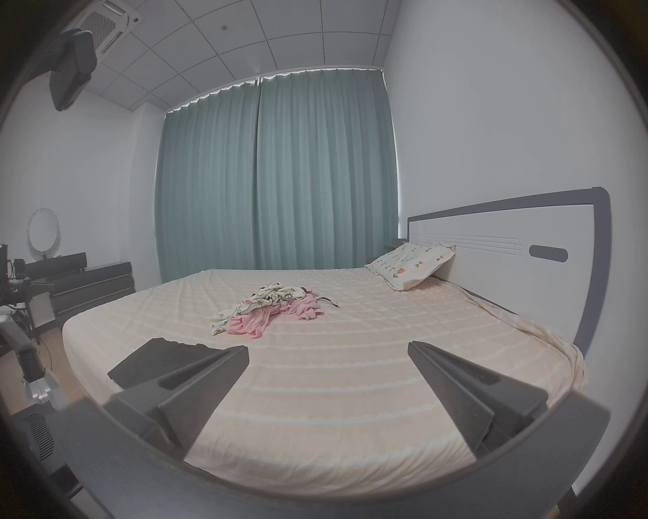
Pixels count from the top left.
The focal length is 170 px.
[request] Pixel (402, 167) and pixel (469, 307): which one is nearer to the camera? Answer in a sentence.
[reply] Pixel (469, 307) is closer to the camera.
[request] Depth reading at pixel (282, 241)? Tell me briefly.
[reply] Around 1.90 meters.
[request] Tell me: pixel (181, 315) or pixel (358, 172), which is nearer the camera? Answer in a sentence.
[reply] The closer one is pixel (181, 315).
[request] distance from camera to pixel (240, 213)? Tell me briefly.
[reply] Around 1.87 meters.
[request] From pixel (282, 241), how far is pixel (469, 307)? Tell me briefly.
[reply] roughly 1.73 meters
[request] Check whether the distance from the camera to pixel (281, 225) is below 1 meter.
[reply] No.
